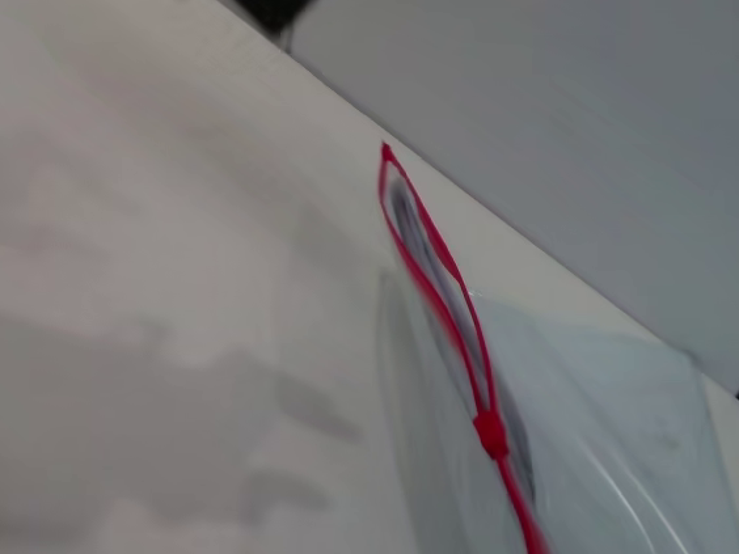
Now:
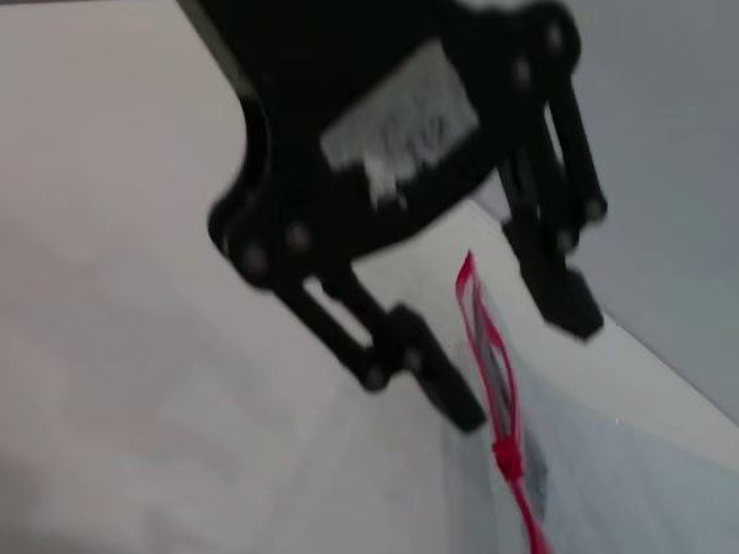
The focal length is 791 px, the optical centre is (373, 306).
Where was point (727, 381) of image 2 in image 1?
[618, 274]
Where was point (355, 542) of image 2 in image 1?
[243, 457]
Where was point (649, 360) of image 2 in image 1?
[543, 261]
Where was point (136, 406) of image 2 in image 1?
out of view
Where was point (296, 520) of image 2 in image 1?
[179, 440]
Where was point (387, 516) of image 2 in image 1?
[276, 429]
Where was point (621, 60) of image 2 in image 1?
out of view
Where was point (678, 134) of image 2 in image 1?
[557, 23]
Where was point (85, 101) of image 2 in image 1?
out of view
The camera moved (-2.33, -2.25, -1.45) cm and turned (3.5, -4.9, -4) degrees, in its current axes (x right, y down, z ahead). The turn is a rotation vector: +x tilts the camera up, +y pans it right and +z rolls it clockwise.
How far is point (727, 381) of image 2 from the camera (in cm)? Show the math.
Match in image 1: (618, 274)
Lens distortion: small
Corrected for the turn = (618, 274) rotated by (-3.5, 4.9, 4) degrees = (694, 342)
Shift in y = 342 − 381 = -39 px
Pixels from centre = 342 − 306 = 36 px
Depth = (focal length × move down − pixels from centre × move ahead) ÷ shift = (791 × (-2.25) − 36 × (-1.45)) ÷ (-39) = (-1779.75 − (-52.2)) ÷ (-39) = -1727.55 ÷ (-39) = 44.3 cm
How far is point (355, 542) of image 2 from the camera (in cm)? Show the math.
Match in image 1: (243, 457)
Lens distortion: small
Corrected for the turn = (243, 457) rotated by (-3.5, 4.9, 4) degrees = (299, 499)
Shift in x = 299 − 355 = -56 px
Pixels from centre = 299 − 373 = -74 px
Depth = (focal length × move right − pixels from centre × move ahead) ÷ shift = (791 × (-2.33) − (-74) × (-1.45)) ÷ (-56) = (-1843.03 − 107.3) ÷ (-56) = -1950.33 ÷ (-56) = 34.8 cm
